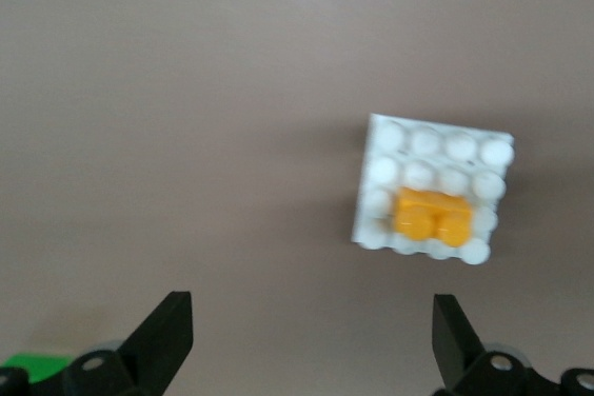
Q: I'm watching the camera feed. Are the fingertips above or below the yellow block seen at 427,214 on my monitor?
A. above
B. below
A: B. below
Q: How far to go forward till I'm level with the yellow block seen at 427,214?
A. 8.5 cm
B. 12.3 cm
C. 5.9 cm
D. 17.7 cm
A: D. 17.7 cm
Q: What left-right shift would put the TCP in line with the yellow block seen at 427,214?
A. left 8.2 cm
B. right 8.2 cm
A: B. right 8.2 cm
